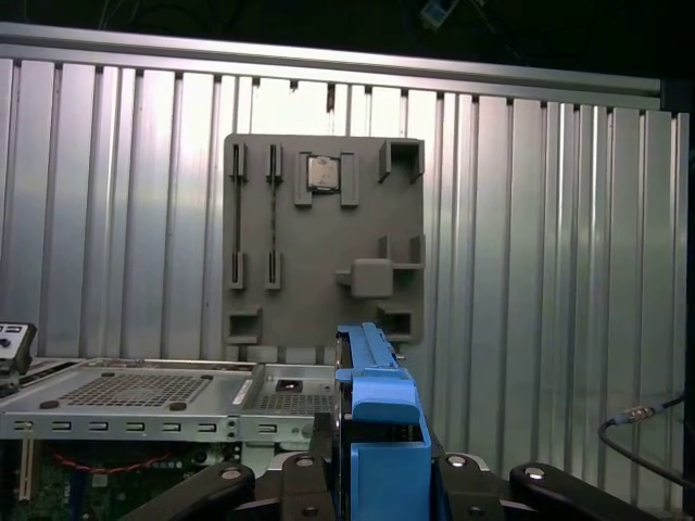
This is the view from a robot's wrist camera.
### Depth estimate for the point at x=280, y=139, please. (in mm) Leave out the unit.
443

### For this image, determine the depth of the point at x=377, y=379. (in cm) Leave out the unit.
12.8

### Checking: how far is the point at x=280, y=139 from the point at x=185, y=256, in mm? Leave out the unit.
156

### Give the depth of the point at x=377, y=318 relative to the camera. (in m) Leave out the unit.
0.443

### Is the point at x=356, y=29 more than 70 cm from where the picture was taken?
Yes

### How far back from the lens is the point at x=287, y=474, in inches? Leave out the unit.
4.1

